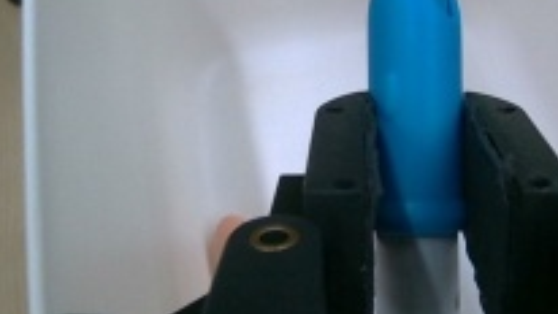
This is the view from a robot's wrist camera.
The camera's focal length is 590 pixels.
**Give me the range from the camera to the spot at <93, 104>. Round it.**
16 cm, roughly.

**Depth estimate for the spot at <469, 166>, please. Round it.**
Somewhere near 9 cm.

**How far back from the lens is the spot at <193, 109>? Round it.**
Around 27 cm.

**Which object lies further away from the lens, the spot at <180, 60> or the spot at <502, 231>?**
The spot at <180, 60> is more distant.

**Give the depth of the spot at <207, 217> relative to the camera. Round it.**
Looks like 25 cm.

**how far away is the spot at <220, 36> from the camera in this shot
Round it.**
About 27 cm from the camera.

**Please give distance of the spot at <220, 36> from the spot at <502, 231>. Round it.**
I get 22 cm.

